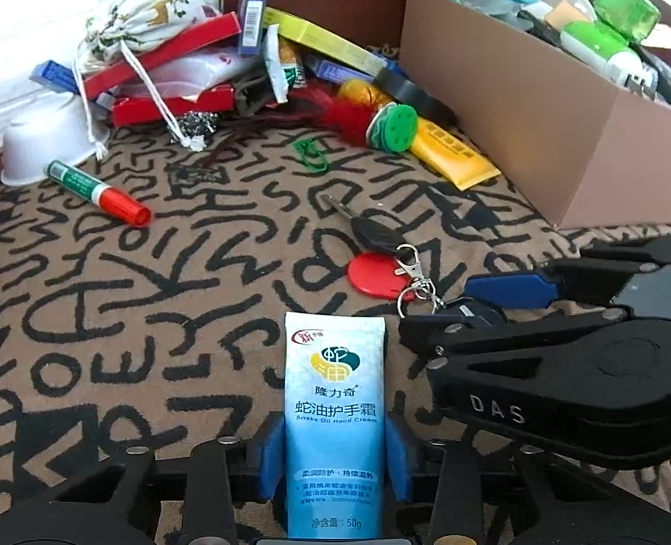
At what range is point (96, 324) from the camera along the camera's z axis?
0.604ft

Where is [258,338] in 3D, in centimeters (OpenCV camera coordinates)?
(-3.6, 3.0, 19.0)

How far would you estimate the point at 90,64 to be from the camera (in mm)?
271

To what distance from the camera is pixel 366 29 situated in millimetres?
427

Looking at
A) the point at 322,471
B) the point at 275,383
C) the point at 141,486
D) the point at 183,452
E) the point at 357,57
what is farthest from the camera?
the point at 357,57

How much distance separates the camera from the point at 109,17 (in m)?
0.23

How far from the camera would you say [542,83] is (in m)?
0.25

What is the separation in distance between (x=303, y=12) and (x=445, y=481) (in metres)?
0.46

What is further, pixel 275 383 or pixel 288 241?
pixel 288 241

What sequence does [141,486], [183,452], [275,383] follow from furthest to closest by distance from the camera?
[275,383] → [183,452] → [141,486]

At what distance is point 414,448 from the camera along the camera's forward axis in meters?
0.10

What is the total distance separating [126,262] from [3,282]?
8.8 centimetres

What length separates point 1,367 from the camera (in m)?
0.16

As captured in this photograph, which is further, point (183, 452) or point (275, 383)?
point (275, 383)

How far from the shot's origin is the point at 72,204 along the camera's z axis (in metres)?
0.25

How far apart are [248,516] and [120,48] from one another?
0.30m

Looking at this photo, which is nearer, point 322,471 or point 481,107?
point 322,471

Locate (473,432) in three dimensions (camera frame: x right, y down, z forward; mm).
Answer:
(59, 67, 162)

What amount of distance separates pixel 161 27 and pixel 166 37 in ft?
0.04

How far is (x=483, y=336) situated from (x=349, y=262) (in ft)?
0.35

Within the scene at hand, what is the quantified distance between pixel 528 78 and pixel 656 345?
25.4 centimetres

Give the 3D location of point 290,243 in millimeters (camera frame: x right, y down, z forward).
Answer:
(-25, -17, 237)

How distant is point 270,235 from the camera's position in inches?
9.48
